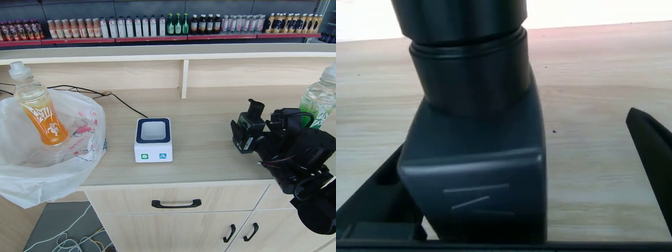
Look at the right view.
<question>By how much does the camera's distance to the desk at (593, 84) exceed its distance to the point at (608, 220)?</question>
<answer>About 0.123 m.</answer>
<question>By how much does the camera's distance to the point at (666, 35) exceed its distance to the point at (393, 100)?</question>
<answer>About 0.064 m.</answer>
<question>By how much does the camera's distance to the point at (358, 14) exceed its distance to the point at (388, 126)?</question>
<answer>About 0.207 m.</answer>
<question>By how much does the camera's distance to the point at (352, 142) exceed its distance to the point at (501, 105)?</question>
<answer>About 0.177 m.</answer>
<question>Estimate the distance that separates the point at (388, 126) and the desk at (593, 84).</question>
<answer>About 0.240 m.</answer>
